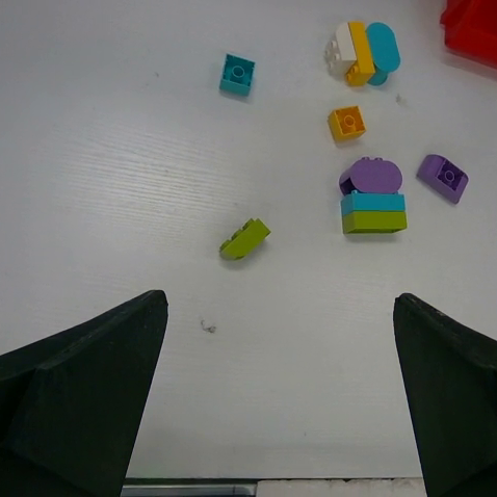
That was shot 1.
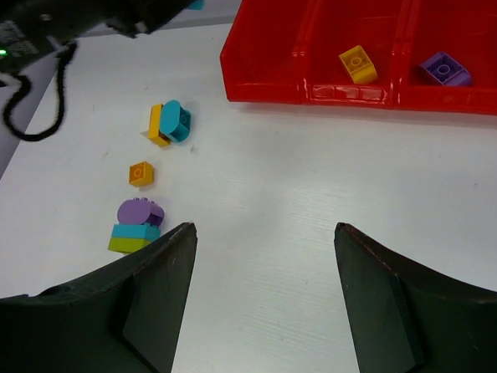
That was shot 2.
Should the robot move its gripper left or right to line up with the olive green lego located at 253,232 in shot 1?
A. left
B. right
A
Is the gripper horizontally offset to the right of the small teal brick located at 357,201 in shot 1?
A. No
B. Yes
A
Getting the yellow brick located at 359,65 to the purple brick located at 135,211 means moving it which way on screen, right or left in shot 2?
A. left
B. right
A
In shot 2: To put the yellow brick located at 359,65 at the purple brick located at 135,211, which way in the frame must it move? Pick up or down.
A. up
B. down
B
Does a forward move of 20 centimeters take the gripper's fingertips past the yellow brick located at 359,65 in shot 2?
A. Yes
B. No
B
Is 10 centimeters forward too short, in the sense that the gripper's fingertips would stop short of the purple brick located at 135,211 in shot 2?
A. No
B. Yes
B
